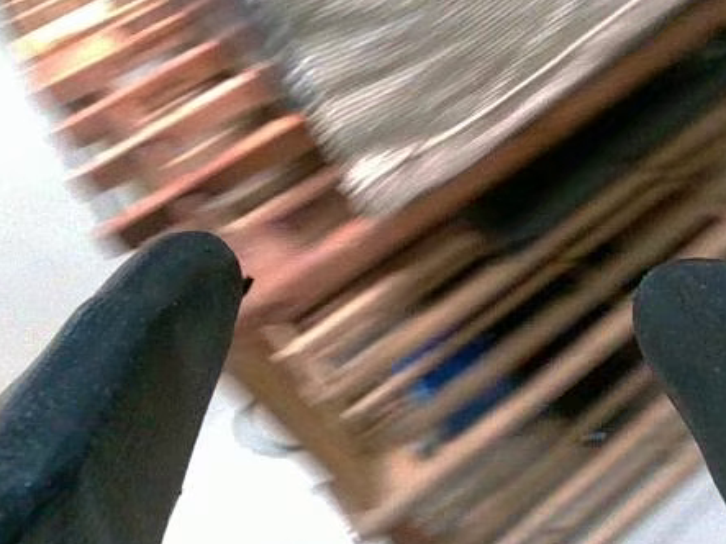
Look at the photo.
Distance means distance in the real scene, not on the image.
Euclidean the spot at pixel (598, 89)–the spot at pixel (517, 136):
2 in.
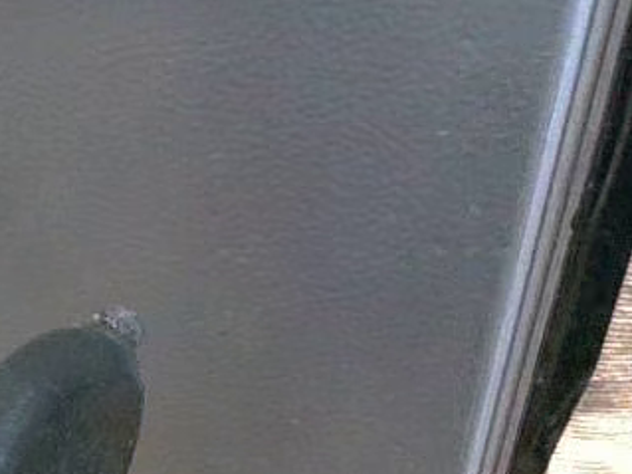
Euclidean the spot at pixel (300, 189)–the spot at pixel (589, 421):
4 in.
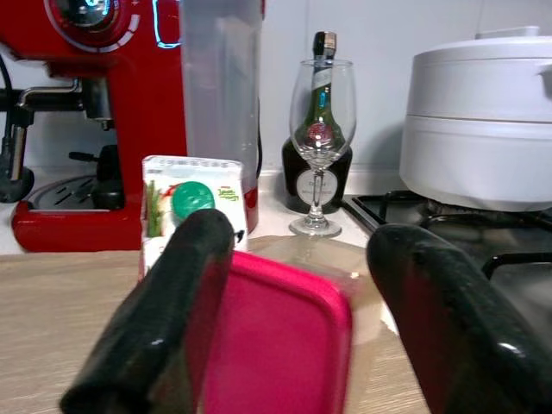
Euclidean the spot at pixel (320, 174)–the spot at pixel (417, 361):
15 in.
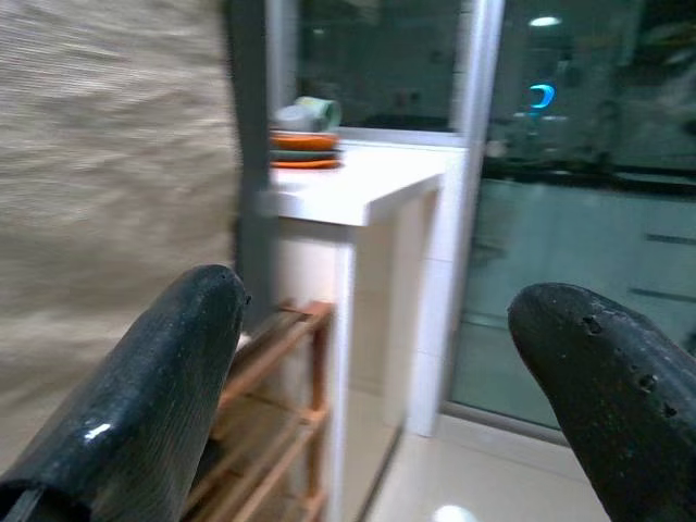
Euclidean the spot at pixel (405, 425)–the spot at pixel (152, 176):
43 in.
